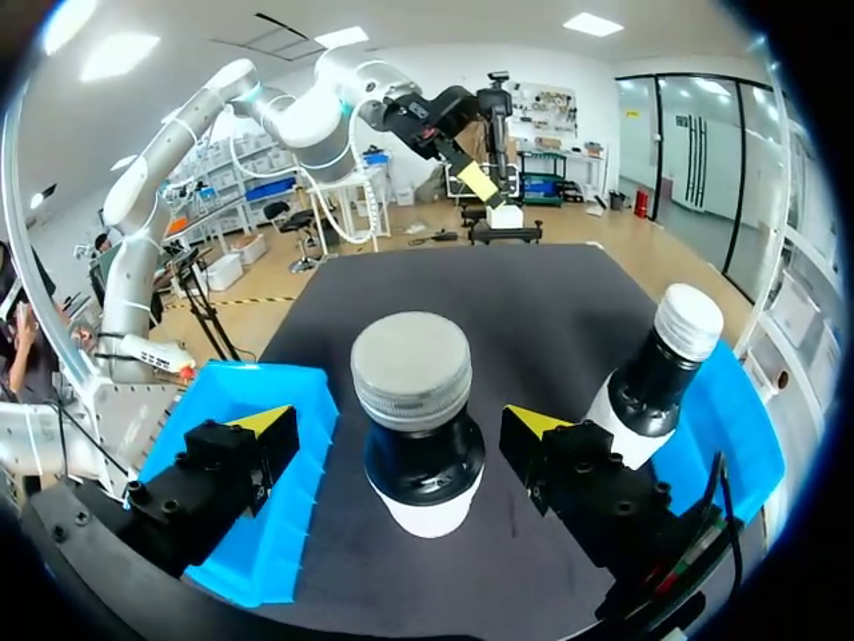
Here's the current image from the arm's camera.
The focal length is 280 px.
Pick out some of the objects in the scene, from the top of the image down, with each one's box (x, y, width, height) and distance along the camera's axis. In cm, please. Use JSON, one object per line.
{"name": "blue plastic bin", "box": [363, 152, 27, 14], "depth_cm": 272.0}
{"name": "white storage box", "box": [255, 155, 17, 19], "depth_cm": 343.5}
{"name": "blue plastic bin", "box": [523, 175, 35, 23], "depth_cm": 333.8}
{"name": "blue plastic bin", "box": [246, 176, 50, 26], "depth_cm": 354.9}
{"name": "white storage box", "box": [395, 188, 20, 18], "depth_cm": 376.6}
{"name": "red fire extinguisher", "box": [634, 190, 16, 29], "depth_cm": 284.5}
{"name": "black office chair", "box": [263, 202, 55, 72], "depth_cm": 223.7}
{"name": "white storage box", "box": [487, 204, 37, 26], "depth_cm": 224.6}
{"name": "white storage box", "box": [232, 234, 35, 32], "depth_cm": 270.2}
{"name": "white storage box", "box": [207, 254, 36, 37], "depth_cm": 227.3}
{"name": "black bottle", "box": [351, 312, 133, 226], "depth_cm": 8.1}

